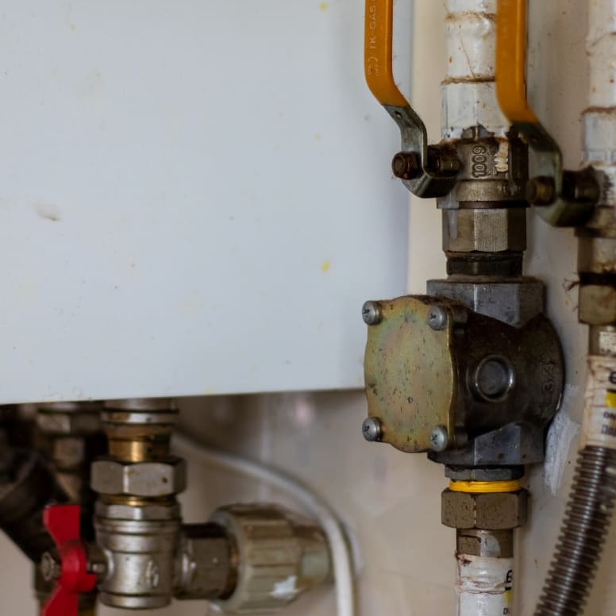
<question>Depth to the spot at column 300, row 277, please. In inches, please. Digits only.</question>
<answer>28.8</answer>
<question>quick q: the hex nut located at column 139, row 477 farther from cam than the spot at column 602, row 448?</question>
<answer>Yes</answer>
<question>Depth to the orange valve handle located at column 511, row 43, please. In inches, please. Digits only.</question>
<answer>25.0</answer>
<question>How far off is the spot at column 529, row 476 from whoever took this picture (inches)? Digits only.</question>
<answer>27.4</answer>
<question>Compute the depth of the spot at column 159, row 444 in camera coordinates. In inches, please. Digits only.</question>
<answer>30.2</answer>
